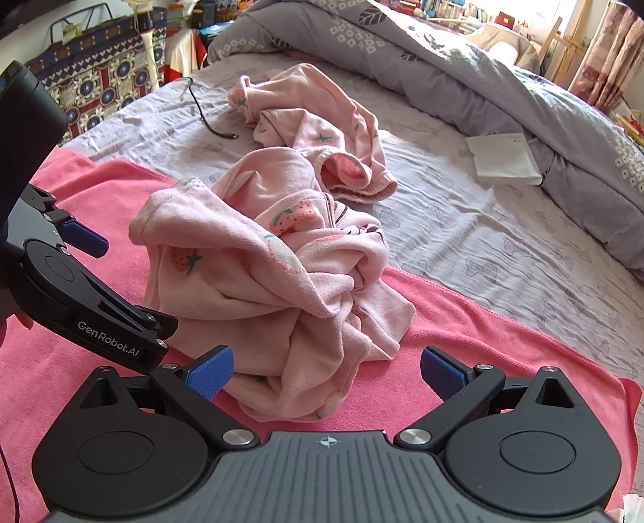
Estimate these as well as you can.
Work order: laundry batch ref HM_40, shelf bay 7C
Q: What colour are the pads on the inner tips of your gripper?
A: The pads on your gripper's tips are blue.
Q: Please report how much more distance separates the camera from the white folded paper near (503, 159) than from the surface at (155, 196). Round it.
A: 0.28 metres
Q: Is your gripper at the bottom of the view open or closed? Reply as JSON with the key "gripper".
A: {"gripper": "open"}
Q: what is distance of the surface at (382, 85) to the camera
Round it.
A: 0.62 metres
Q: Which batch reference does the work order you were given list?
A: HM_40
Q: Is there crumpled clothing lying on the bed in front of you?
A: Yes, there is crumpled clothing lying on the bed.
